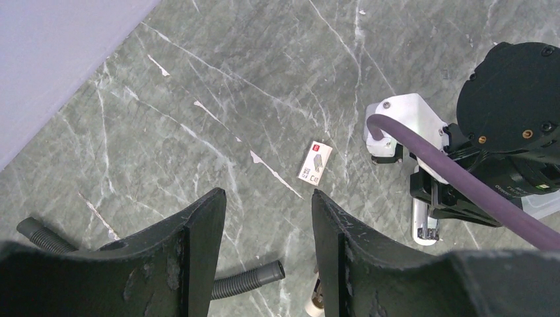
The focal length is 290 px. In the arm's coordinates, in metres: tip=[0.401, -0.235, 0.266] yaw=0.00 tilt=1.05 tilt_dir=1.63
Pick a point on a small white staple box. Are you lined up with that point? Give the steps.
Small white staple box: at (310, 174)
Going straight down, the gripper lands at: (292, 201)
Gap right in the picture ≈ 0.023 m
Gap up in the picture ≈ 0.034 m
Picture right, in the arm's axes = (cos(yaw), sin(yaw)) = (cos(0.00), sin(0.00)) = (1.000, 0.000)
Picture up, in the arm's axes = (-sin(yaw), cos(yaw)) = (0.000, 1.000)
Move = gap right * picture right + gap up * picture up = 0.023 * (1.000, 0.000) + 0.034 * (0.000, 1.000) = (0.023, 0.034) m
Goal = tip + move = (0.401, -0.235) + (0.023, 0.034) = (0.424, -0.201) m
Distance to move = sqrt(0.023^2 + 0.034^2) = 0.041 m
Lined up (within 0.02 m)? 0.041 >= 0.02, so no
